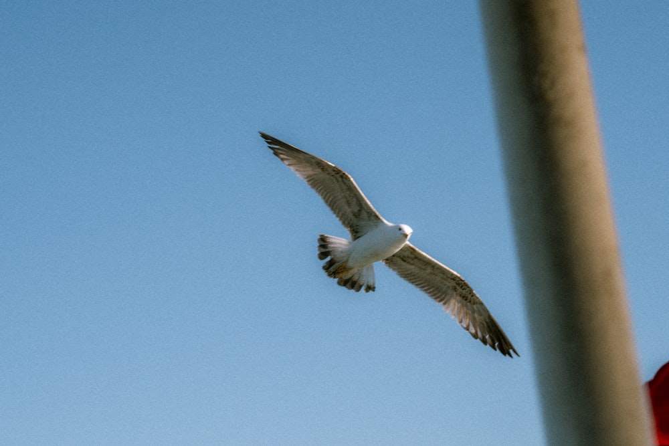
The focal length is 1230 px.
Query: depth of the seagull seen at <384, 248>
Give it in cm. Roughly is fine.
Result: 438 cm
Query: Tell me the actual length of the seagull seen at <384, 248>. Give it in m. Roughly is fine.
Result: 1.25 m
